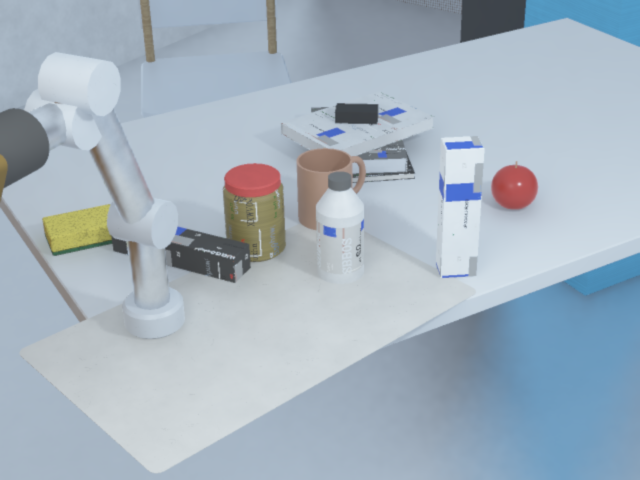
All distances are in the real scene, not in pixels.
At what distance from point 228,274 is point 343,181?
0.200 m

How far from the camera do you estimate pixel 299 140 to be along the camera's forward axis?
1.692 meters

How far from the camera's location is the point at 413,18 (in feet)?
16.475

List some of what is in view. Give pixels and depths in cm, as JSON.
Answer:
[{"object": "sponge", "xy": [77, 230], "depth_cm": 147.8}, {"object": "box", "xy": [459, 206], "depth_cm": 135.6}]

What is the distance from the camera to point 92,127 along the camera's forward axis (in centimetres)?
110.7

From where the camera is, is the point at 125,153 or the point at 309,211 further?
the point at 309,211

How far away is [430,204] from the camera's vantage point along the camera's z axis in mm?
1586

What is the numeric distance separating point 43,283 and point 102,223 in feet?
5.488

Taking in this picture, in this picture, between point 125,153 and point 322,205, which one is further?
point 322,205

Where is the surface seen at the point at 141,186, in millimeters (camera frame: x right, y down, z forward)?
(-200, -60, 1200)

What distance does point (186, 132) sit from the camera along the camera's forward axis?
1.823 metres

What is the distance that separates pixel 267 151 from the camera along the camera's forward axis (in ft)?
5.750

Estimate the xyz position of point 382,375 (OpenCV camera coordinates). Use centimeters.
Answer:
(15.6, 33.9, 268.4)

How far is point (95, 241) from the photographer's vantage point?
1491 mm

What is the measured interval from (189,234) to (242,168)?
0.114 m

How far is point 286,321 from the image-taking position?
52.37 inches

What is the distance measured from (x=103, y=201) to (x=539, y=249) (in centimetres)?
64.6

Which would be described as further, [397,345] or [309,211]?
[397,345]
